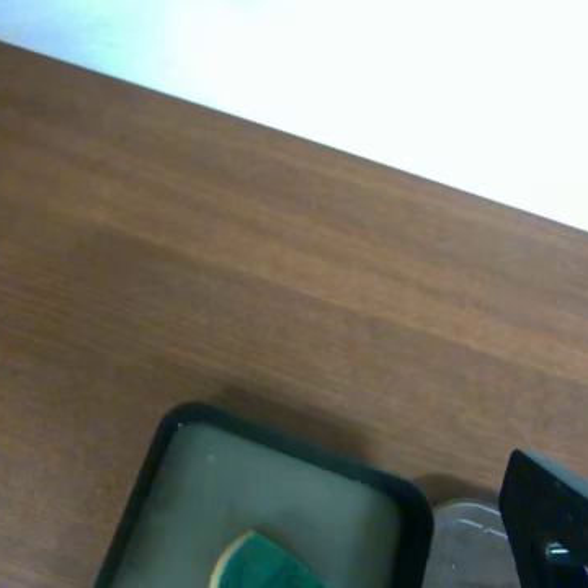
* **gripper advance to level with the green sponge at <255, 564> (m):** 0.15
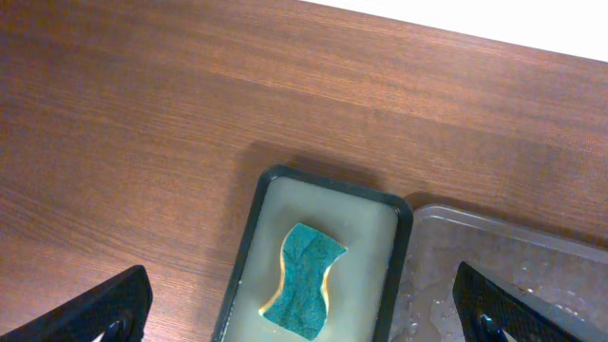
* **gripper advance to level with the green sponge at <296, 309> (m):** 0.17
